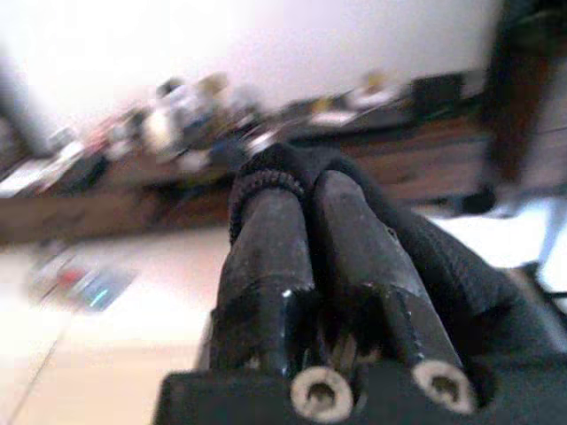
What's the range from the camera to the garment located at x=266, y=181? From where the picture was taken, the garment located at x=266, y=181 is about 0.08 meters away.
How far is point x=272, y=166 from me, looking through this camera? From the viewpoint of this photo, point x=272, y=166 is 0.09 meters away.
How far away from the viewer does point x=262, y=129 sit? Point x=262, y=129 sits 1.14 meters from the camera.
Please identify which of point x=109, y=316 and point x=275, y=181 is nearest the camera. Depth-wise, of point x=109, y=316 and point x=275, y=181, the nearer is point x=275, y=181.
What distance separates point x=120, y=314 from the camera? In this image, the depth of point x=120, y=314 is roughly 1.13 meters.
